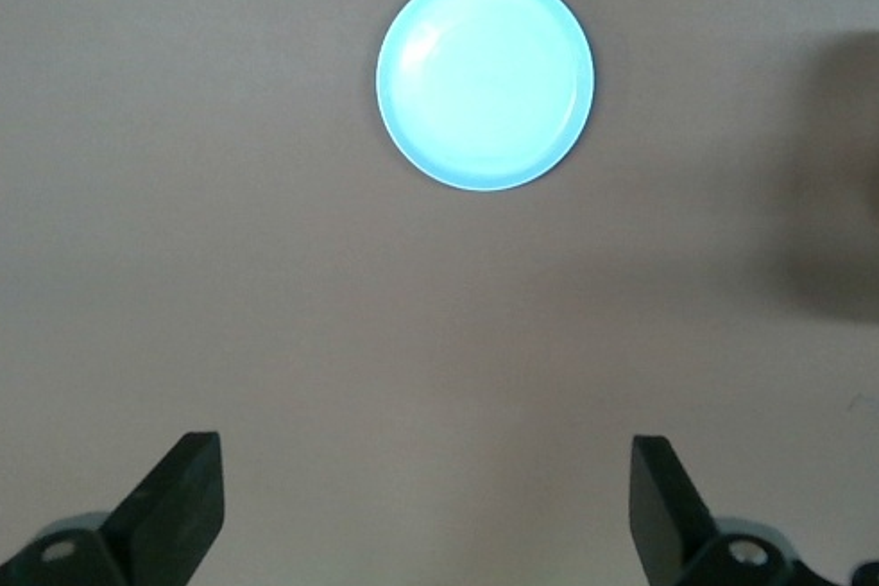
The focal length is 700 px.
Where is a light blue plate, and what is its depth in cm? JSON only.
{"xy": [486, 74], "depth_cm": 59.6}
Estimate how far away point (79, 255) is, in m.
0.653
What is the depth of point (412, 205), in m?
0.629
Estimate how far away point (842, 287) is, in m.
0.622
